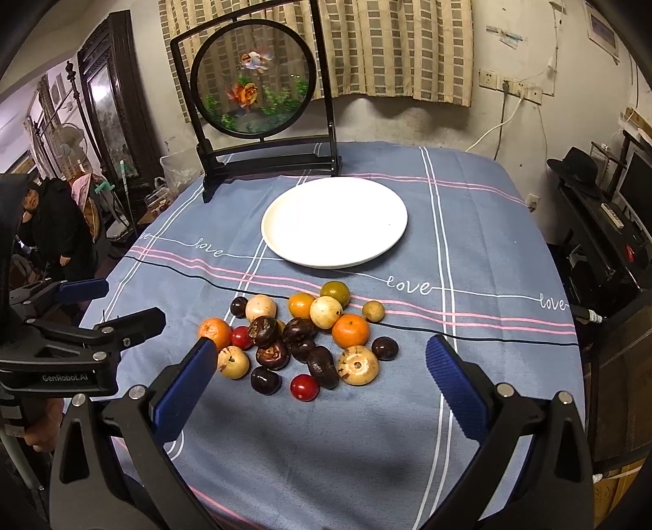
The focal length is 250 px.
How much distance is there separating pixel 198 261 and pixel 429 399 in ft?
1.415

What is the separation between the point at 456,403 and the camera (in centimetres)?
7.5

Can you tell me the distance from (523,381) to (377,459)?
199 mm

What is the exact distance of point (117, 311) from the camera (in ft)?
1.241

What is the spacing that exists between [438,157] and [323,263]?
463mm

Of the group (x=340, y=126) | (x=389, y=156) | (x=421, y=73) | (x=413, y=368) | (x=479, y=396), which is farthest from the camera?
(x=340, y=126)

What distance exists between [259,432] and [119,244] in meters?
2.182

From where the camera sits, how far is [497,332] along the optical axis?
10.33 inches

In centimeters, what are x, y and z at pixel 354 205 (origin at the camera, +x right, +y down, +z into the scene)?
(6.2, -12.0, 48.0)

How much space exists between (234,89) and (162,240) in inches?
15.31

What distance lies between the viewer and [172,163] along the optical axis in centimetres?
105.0

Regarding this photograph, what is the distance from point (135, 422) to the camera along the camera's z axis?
48 mm

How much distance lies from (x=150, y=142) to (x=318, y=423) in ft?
5.825

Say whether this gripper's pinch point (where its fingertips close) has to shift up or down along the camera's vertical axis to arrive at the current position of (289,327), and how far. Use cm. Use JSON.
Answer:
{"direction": "down", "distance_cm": 3.6}

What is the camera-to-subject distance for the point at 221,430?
0.760 feet

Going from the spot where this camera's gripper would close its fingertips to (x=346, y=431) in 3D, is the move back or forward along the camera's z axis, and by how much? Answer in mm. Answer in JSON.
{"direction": "forward", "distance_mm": 96}

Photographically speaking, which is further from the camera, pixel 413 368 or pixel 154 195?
pixel 154 195

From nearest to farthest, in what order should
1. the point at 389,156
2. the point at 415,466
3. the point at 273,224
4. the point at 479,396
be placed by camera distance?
the point at 479,396 → the point at 415,466 → the point at 273,224 → the point at 389,156

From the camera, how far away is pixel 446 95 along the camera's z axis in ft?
2.420

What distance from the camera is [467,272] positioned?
1.101 ft

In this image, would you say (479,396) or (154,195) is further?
(154,195)

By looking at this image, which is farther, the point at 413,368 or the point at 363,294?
the point at 363,294

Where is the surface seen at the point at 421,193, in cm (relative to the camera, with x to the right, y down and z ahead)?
(20.2, -15.0, 47.4)

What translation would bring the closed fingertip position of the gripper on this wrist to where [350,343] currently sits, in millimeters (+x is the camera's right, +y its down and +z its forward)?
(31, 53, 152)

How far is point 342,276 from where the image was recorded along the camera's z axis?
0.376 meters

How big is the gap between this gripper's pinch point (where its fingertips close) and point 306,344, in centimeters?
16.7

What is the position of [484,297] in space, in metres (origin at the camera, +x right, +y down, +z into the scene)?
(0.230, 0.045, 0.302)
